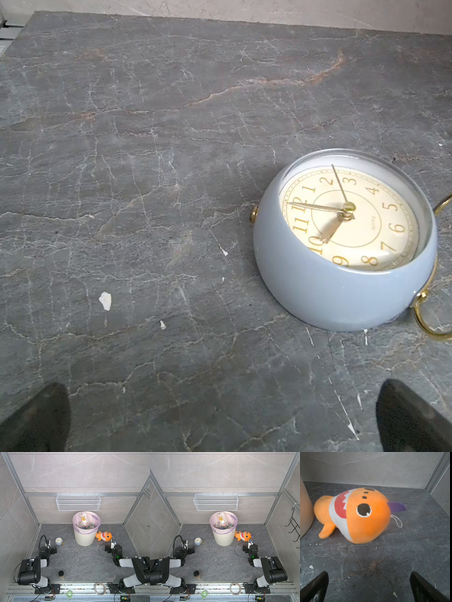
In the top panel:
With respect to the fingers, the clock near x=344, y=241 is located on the right.
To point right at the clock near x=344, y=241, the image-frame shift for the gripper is up.
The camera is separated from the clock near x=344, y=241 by 14.6 centimetres.
